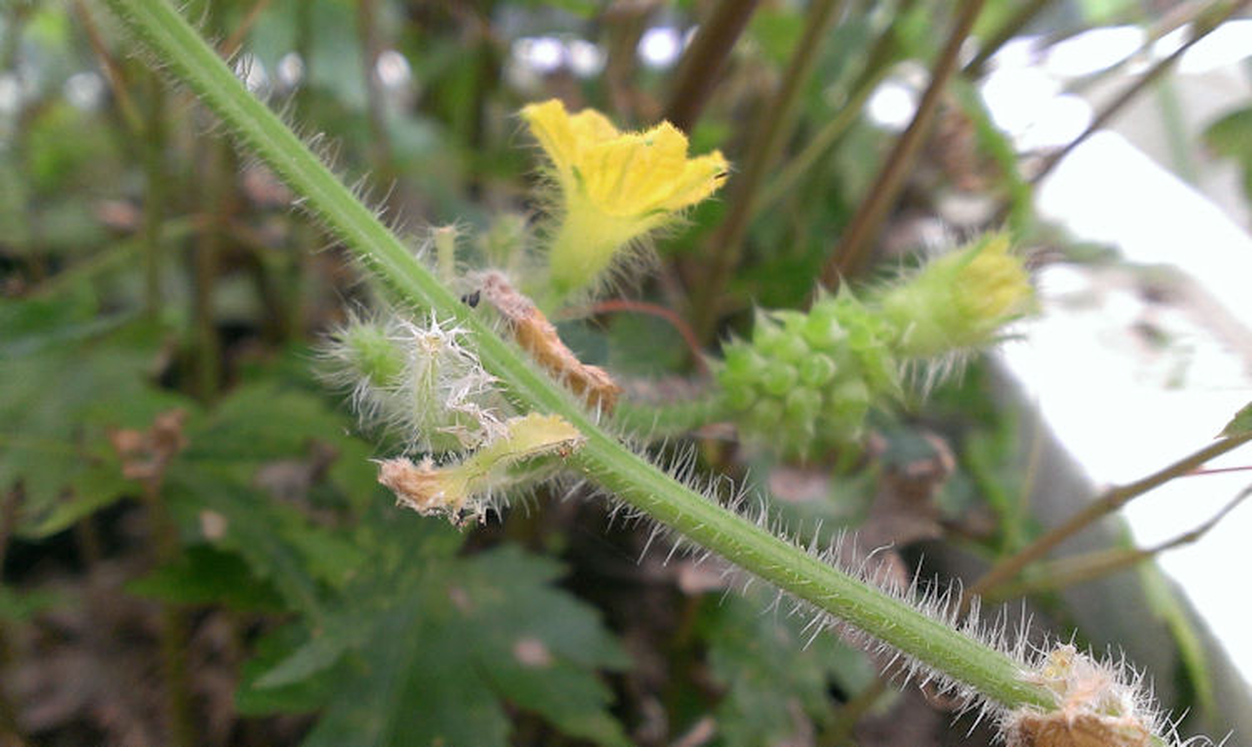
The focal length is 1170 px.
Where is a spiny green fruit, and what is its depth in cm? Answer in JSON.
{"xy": [811, 375], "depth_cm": 9.6}
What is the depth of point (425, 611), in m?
0.109
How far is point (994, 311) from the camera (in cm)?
9.9
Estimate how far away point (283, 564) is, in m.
0.106
